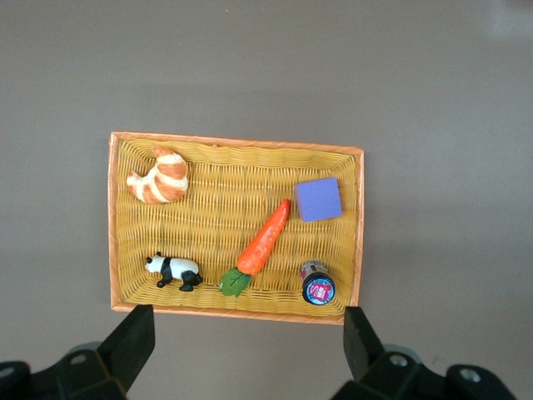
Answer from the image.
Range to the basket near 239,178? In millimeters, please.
Its depth is about 557 mm.

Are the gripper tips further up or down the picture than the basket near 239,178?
In the picture, the gripper tips appear further down.

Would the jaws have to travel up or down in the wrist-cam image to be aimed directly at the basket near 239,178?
Needs to go up.

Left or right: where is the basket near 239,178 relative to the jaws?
Left, no doubt.

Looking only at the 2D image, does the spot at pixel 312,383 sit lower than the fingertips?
Yes.

